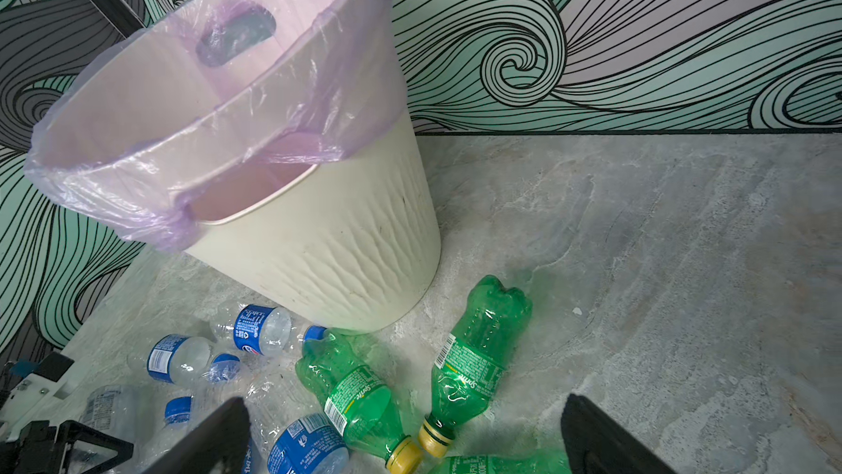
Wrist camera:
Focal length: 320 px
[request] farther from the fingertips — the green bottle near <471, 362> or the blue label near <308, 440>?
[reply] blue label
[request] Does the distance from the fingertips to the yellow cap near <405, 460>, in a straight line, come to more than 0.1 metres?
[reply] yes
